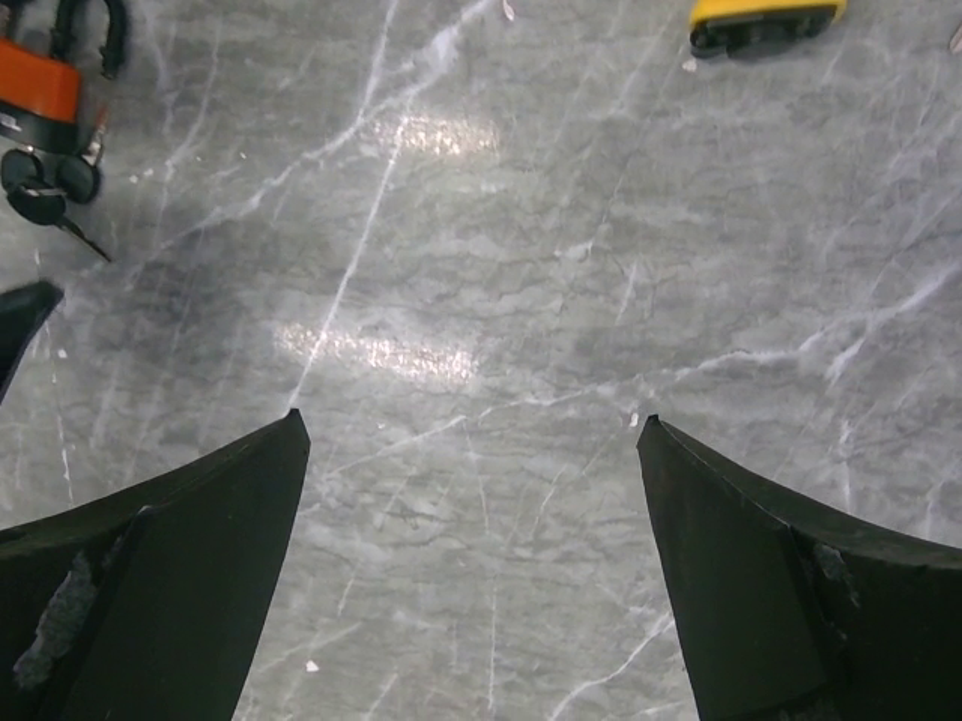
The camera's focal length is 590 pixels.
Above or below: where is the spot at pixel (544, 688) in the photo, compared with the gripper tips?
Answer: below
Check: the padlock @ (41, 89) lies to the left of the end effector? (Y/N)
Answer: Y
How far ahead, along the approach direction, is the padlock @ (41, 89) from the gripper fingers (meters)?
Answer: approx. 0.193 meters
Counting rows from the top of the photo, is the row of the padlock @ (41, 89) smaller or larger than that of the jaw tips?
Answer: smaller
